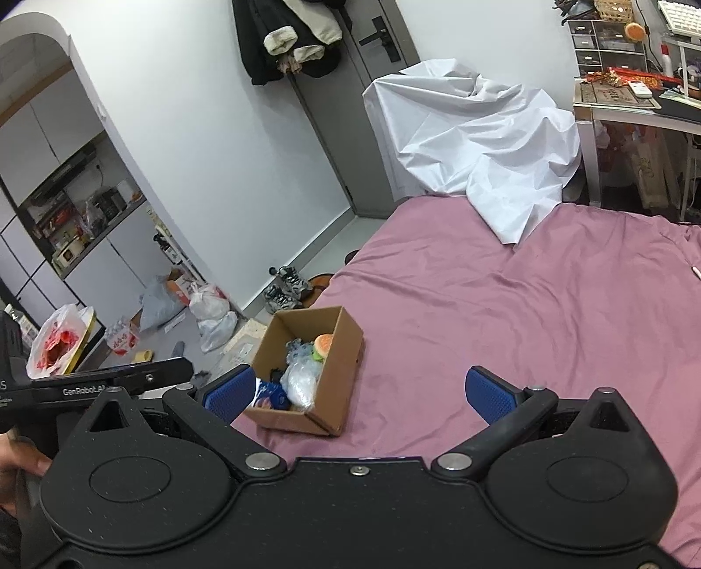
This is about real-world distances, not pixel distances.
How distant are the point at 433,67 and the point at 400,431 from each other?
1.138 m

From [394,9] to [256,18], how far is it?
592 mm

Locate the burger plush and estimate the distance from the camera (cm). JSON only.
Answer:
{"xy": [324, 345], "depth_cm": 54.4}

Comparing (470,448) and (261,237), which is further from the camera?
(261,237)

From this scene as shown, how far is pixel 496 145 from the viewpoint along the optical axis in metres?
0.820

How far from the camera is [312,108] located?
5.310 ft

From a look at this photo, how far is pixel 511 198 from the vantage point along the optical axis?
720 mm

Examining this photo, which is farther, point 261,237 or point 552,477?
point 261,237

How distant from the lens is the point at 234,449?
0.058 m

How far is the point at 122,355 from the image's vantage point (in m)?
1.976

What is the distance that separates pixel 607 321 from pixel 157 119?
1.676 meters

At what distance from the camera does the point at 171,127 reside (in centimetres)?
117.1

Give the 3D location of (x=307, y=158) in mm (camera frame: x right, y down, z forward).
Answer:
(-289, -738, 1745)

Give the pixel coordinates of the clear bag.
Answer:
[299, 381]

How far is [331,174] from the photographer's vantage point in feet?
6.181

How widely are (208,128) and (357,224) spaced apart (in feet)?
3.471

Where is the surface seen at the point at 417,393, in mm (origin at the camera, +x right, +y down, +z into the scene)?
(91, 162, 483)

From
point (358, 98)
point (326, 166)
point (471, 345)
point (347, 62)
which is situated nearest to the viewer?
point (471, 345)

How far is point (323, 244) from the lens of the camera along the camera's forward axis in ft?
6.334
